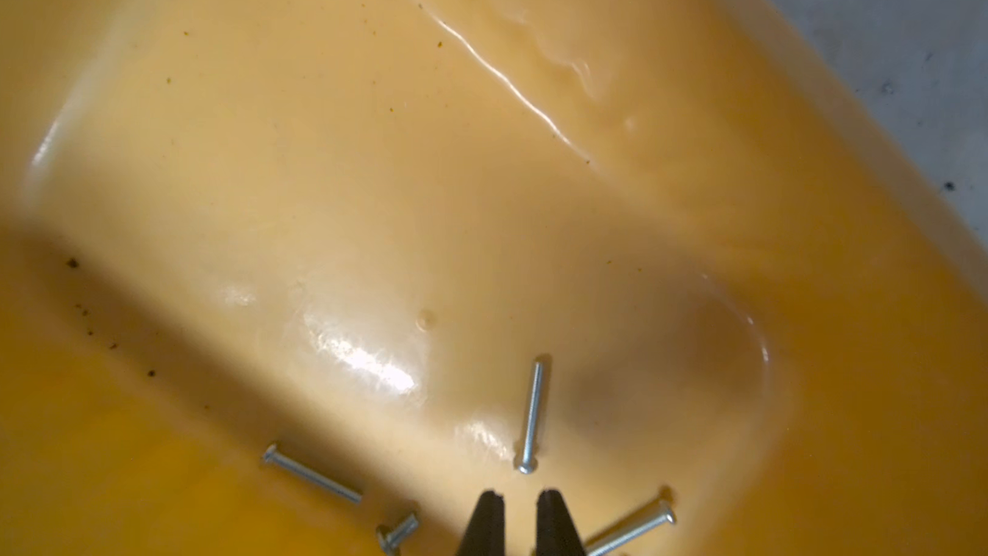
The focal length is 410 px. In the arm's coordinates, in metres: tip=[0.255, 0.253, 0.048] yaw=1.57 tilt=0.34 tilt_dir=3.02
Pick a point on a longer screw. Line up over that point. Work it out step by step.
Longer screw: at (274, 458)
Where the gripper would land: (495, 438)
Error right in the picture ≈ -0.069 m
Error up in the picture ≈ -0.003 m
Picture right, in the arm's axes = (cos(yaw), sin(yaw)) = (cos(1.57), sin(1.57)) = (0.001, 1.000)
Picture up, in the arm's axes = (-sin(yaw), cos(yaw)) = (-1.000, 0.001)
Move = error right × picture right + error up × picture up = -0.069 × (0.001, 1.000) + (-0.003) × (-1.000, 0.001) = (0.003, -0.069) m
Goal = tip + move = (0.255, 0.253) + (0.003, -0.069) = (0.258, 0.184) m
Length of the move = √(0.003² + (-0.069)²) = 0.069 m
Lined up to begin with (within 0.02 m)? 0.069 ≥ 0.02, so no
